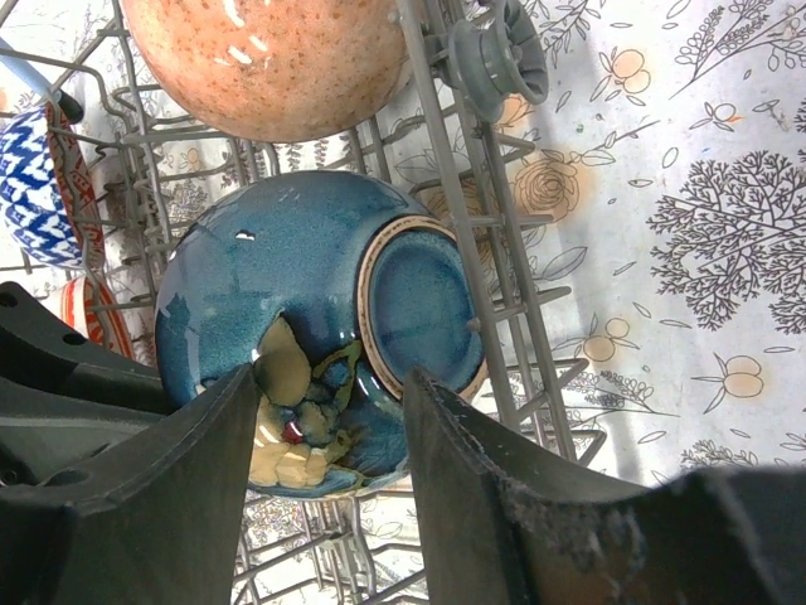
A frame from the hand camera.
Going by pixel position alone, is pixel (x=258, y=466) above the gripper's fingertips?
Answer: no
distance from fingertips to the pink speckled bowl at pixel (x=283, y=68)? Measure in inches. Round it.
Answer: 4 in
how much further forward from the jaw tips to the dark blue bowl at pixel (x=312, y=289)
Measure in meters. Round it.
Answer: 0.03 m
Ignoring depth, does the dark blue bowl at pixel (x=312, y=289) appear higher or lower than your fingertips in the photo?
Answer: higher
